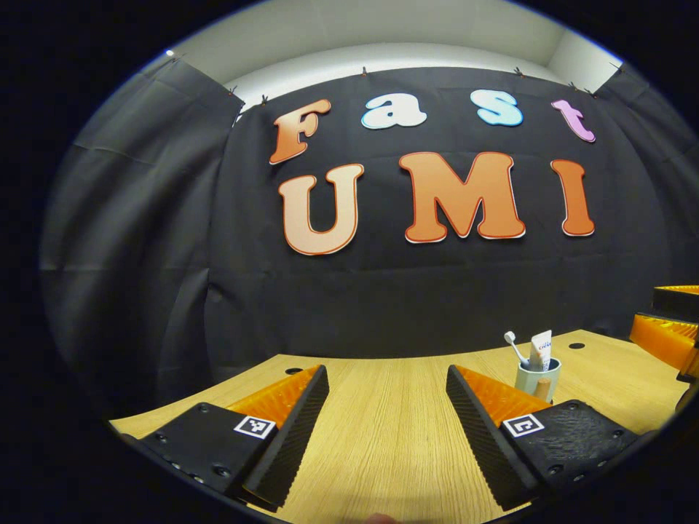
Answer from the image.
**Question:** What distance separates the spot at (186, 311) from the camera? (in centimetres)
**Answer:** 83.4 centimetres

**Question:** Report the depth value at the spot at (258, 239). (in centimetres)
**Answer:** 89.3 centimetres

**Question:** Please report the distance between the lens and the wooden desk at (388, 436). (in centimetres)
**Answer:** 33.3 centimetres

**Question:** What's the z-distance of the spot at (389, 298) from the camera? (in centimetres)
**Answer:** 73.8 centimetres

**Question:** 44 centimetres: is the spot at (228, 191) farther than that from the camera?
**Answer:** yes

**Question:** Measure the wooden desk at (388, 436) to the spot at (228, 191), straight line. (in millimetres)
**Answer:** 1197 millimetres

